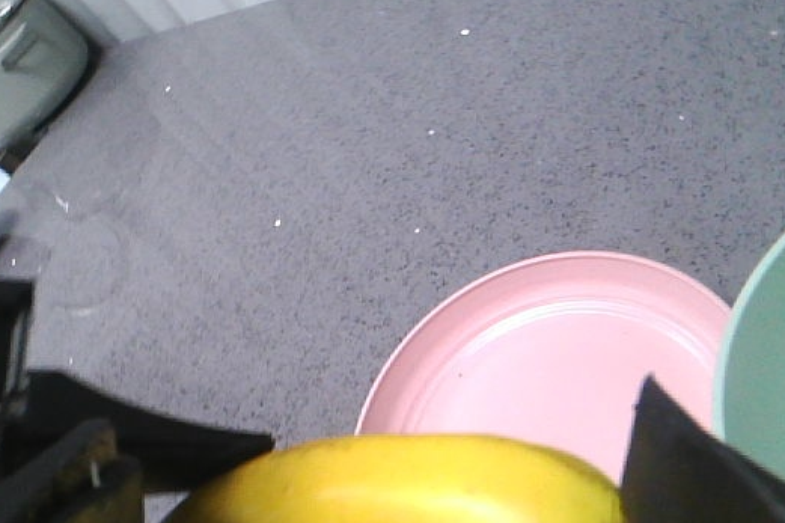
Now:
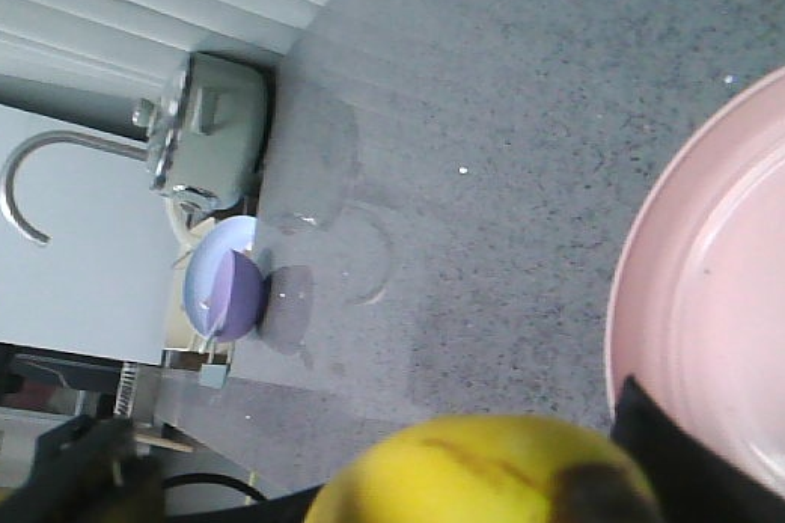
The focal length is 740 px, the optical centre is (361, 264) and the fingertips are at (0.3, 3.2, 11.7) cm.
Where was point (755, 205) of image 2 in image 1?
[513, 340]
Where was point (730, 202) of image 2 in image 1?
[495, 331]
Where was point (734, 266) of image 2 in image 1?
[481, 376]
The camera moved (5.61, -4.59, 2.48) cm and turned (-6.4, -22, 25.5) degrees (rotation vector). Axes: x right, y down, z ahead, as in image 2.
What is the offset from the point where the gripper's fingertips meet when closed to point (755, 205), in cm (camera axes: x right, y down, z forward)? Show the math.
Match in image 1: (513, 340)
Lens distortion: small
Without the rotation = (513, 340) rotated by (6.4, 22, -25.5) degrees = (845, 109)
Parallax in y = 109 - 205 = -96 px
Pixels from centre = 109 - 264 = -155 px
Depth = (focal length · move down - pixels from centre · move ahead) / parallax = (740 · (-4.59) - (-155) · 2.48) / (-96) = (-3396.6 - (-384.4)) / (-96) = -3012.2 / (-96) = 31.4 cm
Right of the camera ≈ 16.5 cm
Down from the camera ≈ -2.5 cm
Offset = (right, down, depth) - fingertips = (16.5, -2.5, 31.4) - (0.3, 3.2, 11.7) = (16.2, -5.7, 19.7) cm
Would the fingertips close on that exact spot? no
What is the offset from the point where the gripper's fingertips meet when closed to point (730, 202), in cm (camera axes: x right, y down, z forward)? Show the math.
Match in image 1: (495, 331)
Lens distortion: small
Without the rotation = (495, 331) rotated by (6.4, 22, -25.5) degrees = (818, 109)
Parallax in y = 109 - 202 = -93 px
Pixels from centre = 109 - 264 = -155 px
Depth = (focal length · move down - pixels from centre · move ahead) / parallax = (740 · (-4.59) - (-155) · 2.48) / (-93) = (-3396.6 - (-384.4)) / (-93) = -3012.2 / (-93) = 32.4 cm
Right of the camera ≈ 16.0 cm
Down from the camera ≈ -2.7 cm
Offset = (right, down, depth) - fingertips = (16.0, -2.7, 32.4) - (0.3, 3.2, 11.7) = (15.7, -5.9, 20.7) cm
Would the fingertips close on that exact spot? no
